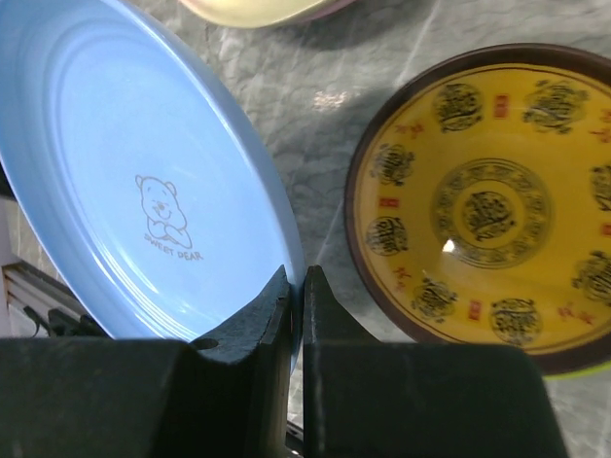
Operator: Give me the range from the camera to the surface at (398, 277). A rough figure will do. Reply in plain English.
Robot: The depth is 8in.
Operator: Which is further off, the surface at (198, 228) or the surface at (425, 233)? Reply in plain English.
Robot: Farther: the surface at (425, 233)
Operator: Depth estimate for the surface at (574, 178), please. A rough figure will do. Reply in plain English.
Robot: Somewhere near 6in.
